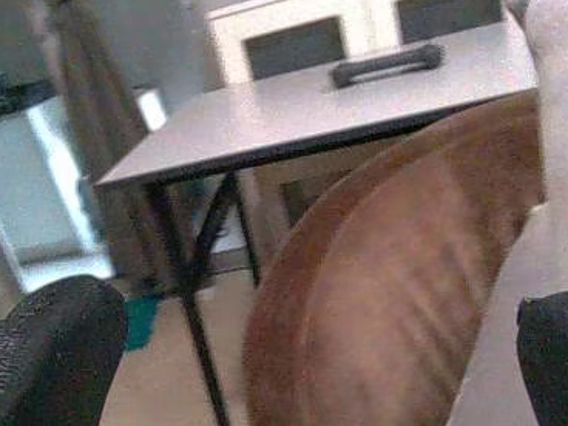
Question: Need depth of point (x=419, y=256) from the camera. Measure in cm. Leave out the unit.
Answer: 65.0

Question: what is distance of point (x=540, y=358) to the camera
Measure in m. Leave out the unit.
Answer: 0.094

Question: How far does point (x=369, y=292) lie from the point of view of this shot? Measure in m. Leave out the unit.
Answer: 0.624

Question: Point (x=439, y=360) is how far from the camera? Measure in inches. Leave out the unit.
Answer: 25.3

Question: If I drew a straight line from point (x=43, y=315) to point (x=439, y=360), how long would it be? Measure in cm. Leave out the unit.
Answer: 61.2

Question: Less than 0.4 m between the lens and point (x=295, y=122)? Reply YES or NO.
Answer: NO

